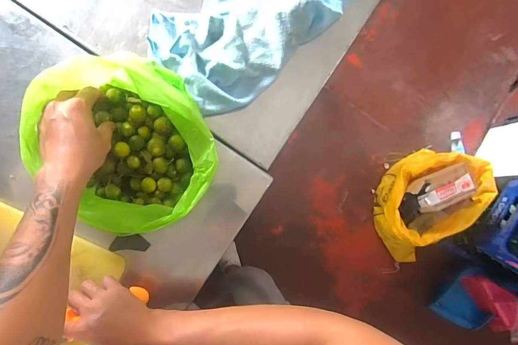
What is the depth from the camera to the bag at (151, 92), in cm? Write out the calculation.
Edges: (19, 146), (216, 147)
True size across the line of sight: about 27.5 cm
Apparent size = sqrt((216 - 19)^2 + (147 - 146)^2) = 197 px
Focal length: about 340 px
Distance = focal length * true size / apparent size = 340 * 27.5 / 197 = 47.5 cm
